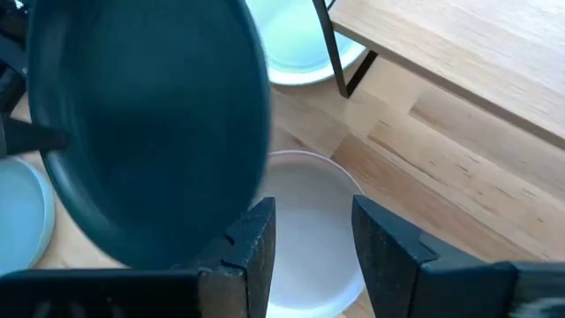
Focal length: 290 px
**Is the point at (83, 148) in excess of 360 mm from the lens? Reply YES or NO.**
NO.

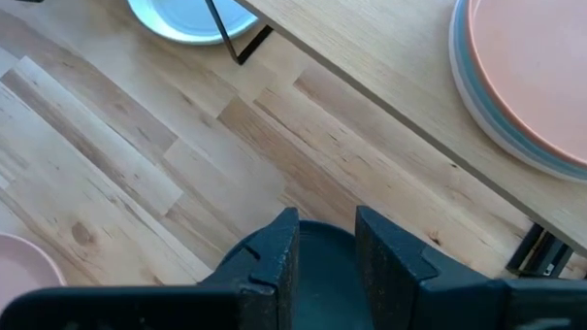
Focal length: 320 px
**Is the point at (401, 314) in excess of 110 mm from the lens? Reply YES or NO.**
NO.

